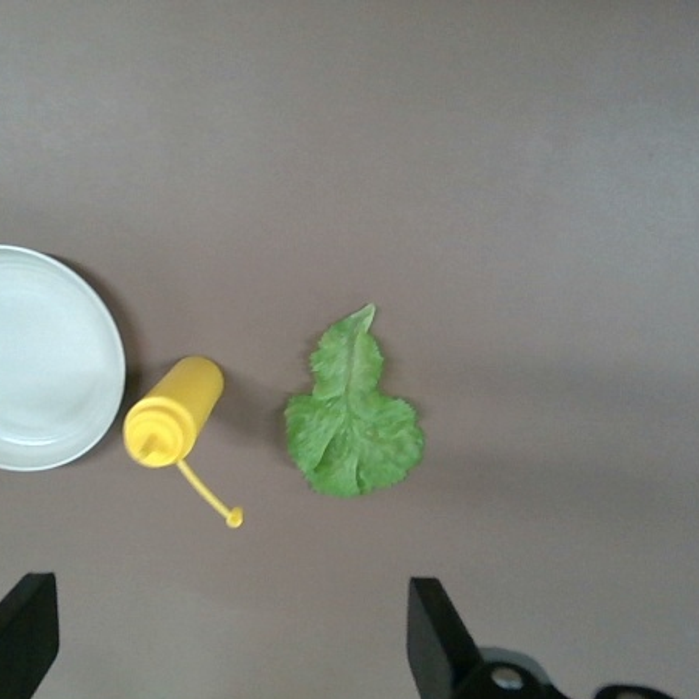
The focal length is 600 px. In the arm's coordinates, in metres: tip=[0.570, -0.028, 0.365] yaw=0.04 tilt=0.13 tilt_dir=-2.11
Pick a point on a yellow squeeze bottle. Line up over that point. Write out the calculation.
Yellow squeeze bottle: pixel (161, 426)
Spot straight below the gripper: (290, 349)
Error right in the image ≈ -0.076 m
Error up in the image ≈ -0.021 m
Image right, in the arm's axes = (cos(yaw), sin(yaw)) = (cos(0.04), sin(0.04)) = (0.999, 0.040)
Image up, in the arm's axes = (-sin(yaw), cos(yaw)) = (-0.040, 0.999)
Move = error right × image right + error up × image up = -0.076 × (0.999, 0.040) + (-0.021) × (-0.040, 0.999) = (-0.075, -0.024) m
Target = tip + move = (0.570, -0.028) + (-0.075, -0.024) = (0.495, -0.052) m
Distance to move = √((-0.075)² + (-0.024)²) = 0.079 m
Lined up before the move (within 0.02 m)? 0.079 ≥ 0.02, so no
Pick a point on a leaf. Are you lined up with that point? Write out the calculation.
Leaf: pixel (354, 436)
Spot straight below the gripper: (290, 349)
Error right in the image ≈ 0.055 m
Error up in the image ≈ -0.072 m
Image right, in the arm's axes = (cos(yaw), sin(yaw)) = (cos(0.04), sin(0.04)) = (0.999, 0.040)
Image up, in the arm's axes = (-sin(yaw), cos(yaw)) = (-0.040, 0.999)
Move = error right × image right + error up × image up = 0.055 × (0.999, 0.040) + (-0.072) × (-0.040, 0.999) = (0.058, -0.070) m
Target = tip + move = (0.570, -0.028) + (0.058, -0.070) = (0.628, -0.098) m
Distance to move = √(0.058² + (-0.070)²) = 0.091 m
Lined up (within 0.02 m)? 0.091 ≥ 0.02, so no
